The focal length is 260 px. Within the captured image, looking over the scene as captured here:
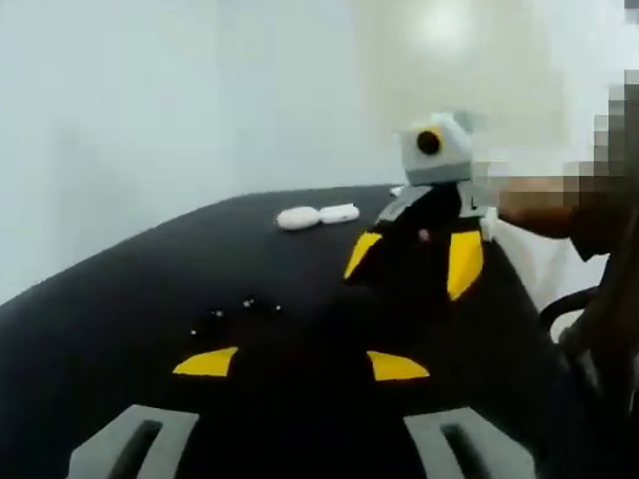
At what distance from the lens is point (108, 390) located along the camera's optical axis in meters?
0.097

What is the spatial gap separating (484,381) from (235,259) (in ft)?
0.885

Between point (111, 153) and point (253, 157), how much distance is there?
476 millimetres

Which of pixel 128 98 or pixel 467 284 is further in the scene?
pixel 128 98

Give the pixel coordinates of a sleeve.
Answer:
(624, 336)

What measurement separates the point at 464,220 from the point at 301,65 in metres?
0.725

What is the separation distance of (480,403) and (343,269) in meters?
0.171

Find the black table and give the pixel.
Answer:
(86,324)

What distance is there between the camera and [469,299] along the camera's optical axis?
16.5 cm

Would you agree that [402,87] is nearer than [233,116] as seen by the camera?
Yes

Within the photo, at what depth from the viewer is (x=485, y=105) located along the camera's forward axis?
1.746 feet

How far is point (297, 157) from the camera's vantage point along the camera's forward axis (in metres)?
0.776

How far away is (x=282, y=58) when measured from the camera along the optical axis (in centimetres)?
66.3

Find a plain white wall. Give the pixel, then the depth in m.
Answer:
(148, 78), 0.476 m

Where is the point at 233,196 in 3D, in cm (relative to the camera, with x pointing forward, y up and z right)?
(86.6, 15.2, -29.9)

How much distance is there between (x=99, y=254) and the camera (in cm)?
38.9

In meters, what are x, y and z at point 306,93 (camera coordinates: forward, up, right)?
(0.690, 0.438, -0.035)

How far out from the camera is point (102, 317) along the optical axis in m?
0.177

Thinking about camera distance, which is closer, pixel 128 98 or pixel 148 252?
pixel 148 252

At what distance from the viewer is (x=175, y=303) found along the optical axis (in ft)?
0.660
